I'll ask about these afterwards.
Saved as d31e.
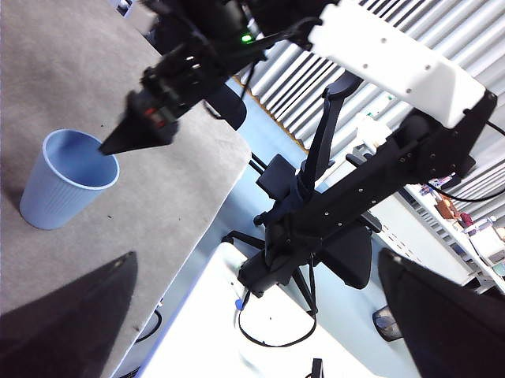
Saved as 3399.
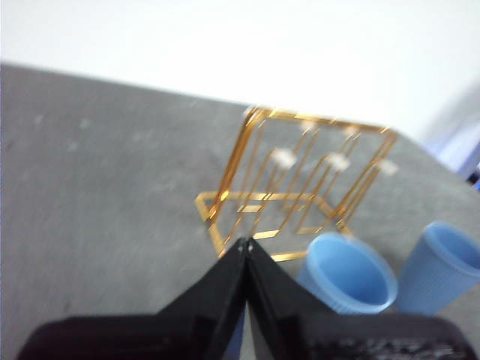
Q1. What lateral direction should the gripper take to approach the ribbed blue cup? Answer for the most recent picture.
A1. Right.

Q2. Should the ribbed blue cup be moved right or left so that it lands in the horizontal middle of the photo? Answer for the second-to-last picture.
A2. Right.

